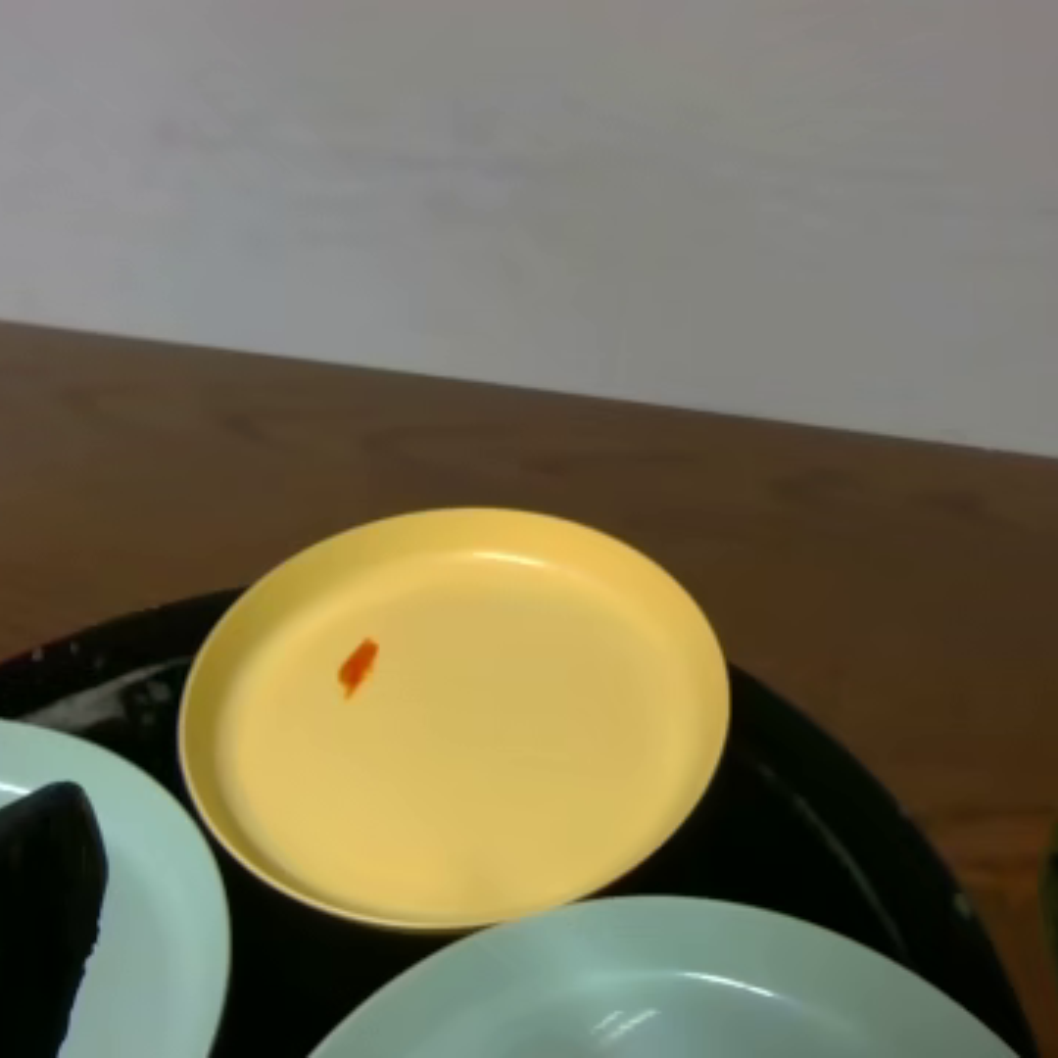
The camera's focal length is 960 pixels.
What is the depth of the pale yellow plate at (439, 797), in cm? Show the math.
True size ≈ 18.2 cm
Edge pixels: (180, 718), (727, 718)
Apparent size = 727 - 180 = 547 px
Depth = focal length × true size / apparent size = 960 × 18.2 / 547 = 31.9 cm
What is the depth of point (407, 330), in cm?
63.0
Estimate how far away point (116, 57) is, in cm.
58.8
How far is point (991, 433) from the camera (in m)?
0.583
